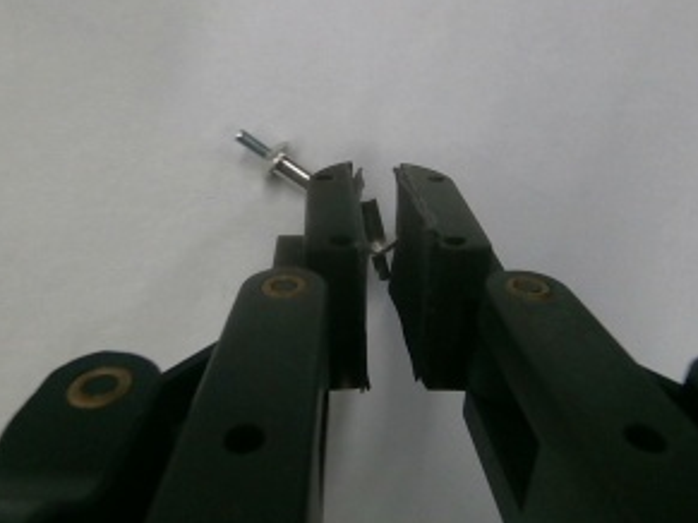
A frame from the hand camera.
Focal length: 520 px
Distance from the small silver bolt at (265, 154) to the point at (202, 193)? 0.6 inches
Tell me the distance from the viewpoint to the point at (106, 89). 4.3 inches
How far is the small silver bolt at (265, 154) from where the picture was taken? 4.4 inches
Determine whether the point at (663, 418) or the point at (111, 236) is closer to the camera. The point at (663, 418)
